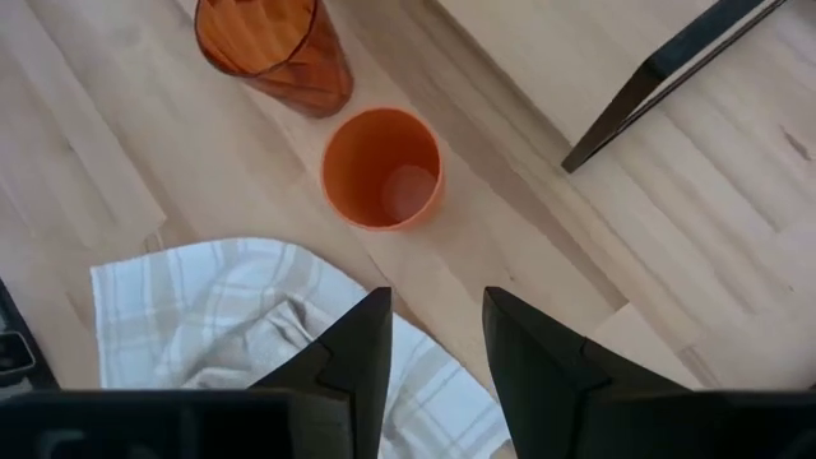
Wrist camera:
Moving forward 200mm along where it's aimed, does the hand stay short of the small cup?
A) No
B) Yes
B)
Check the distance from my fingertips to the tumbler.
A) 314mm
B) 162mm
A)
What lateral offset do the fingertips have to make up to be aligned with the small cup?
A) 30mm to the right
B) 30mm to the left
B)
